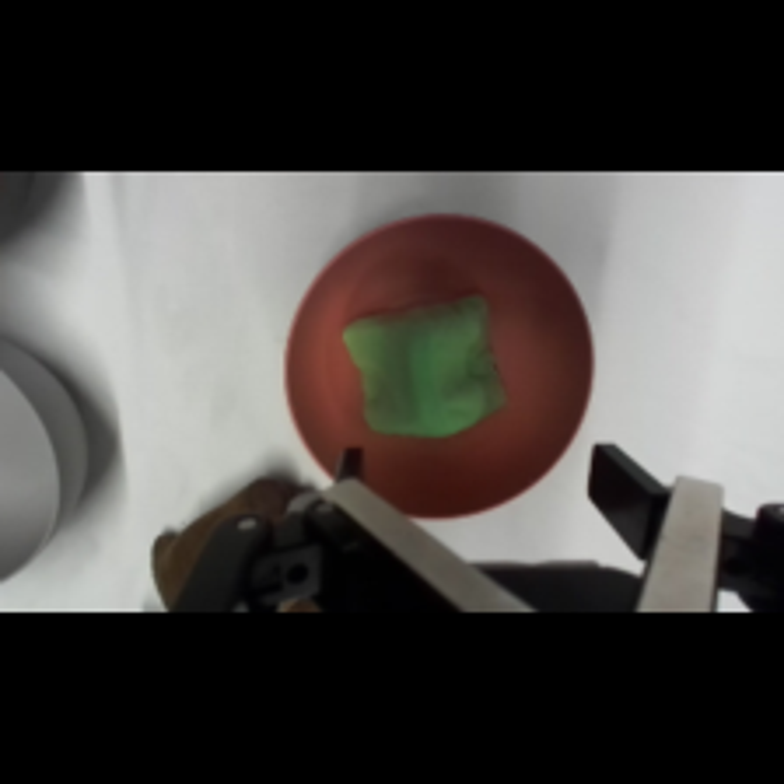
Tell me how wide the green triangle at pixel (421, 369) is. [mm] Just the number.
81

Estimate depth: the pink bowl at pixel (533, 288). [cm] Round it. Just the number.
24

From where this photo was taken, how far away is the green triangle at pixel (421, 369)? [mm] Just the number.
247

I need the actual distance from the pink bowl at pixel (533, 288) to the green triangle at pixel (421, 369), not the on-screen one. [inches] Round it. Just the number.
3

